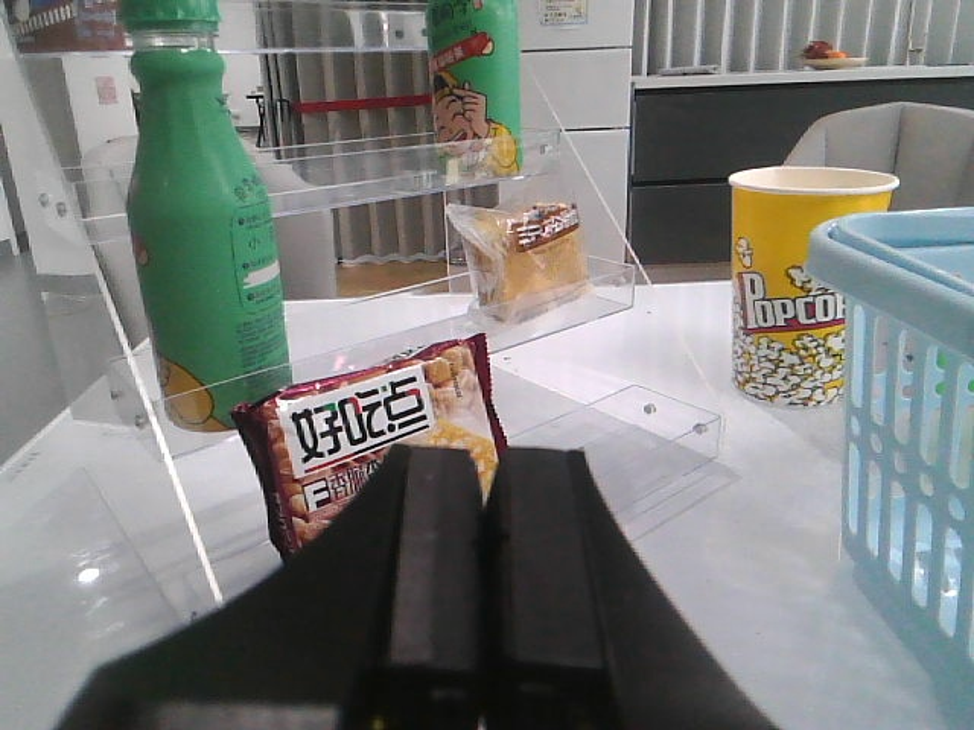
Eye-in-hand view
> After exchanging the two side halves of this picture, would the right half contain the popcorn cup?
no
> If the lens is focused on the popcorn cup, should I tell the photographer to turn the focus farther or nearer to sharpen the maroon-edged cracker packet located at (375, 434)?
nearer
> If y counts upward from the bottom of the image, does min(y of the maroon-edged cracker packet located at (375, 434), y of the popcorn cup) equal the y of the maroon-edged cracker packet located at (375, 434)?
yes
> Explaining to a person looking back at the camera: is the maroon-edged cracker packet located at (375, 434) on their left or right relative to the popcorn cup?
right
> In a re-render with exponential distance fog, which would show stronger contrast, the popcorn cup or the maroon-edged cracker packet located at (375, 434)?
the maroon-edged cracker packet
